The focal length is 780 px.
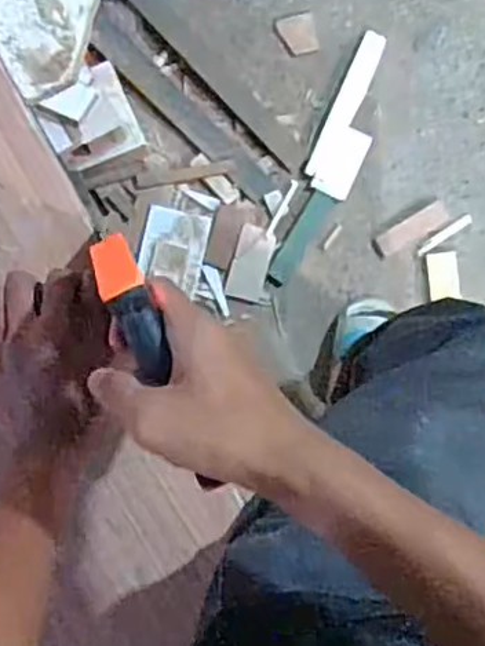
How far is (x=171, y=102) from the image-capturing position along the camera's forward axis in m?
1.278

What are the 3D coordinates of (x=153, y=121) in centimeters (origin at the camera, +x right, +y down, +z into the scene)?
(-14.6, -33.0, 127.1)

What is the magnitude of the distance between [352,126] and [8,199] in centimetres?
83.5

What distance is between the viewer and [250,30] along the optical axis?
128.9 centimetres

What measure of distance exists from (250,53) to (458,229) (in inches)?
18.01

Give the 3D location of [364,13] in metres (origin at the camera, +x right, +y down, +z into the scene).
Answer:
(0.204, -0.519, 1.287)

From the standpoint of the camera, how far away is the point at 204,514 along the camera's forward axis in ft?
1.906

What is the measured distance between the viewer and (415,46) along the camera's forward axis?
4.215 feet

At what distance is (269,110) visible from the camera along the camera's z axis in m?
1.299

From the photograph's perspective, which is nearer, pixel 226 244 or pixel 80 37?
pixel 80 37

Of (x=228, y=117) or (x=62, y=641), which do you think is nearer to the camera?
(x=62, y=641)

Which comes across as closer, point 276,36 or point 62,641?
point 62,641

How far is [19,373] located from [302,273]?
0.812 metres

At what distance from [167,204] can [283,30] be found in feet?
1.149

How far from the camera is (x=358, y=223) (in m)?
1.297

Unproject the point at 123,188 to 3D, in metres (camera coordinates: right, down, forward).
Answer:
(-0.193, -0.219, 1.258)

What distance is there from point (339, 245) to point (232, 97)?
30.7cm

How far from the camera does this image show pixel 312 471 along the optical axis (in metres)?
0.346

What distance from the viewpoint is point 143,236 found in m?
1.256

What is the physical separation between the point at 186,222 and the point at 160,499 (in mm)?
753

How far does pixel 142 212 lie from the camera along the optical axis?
1264 mm
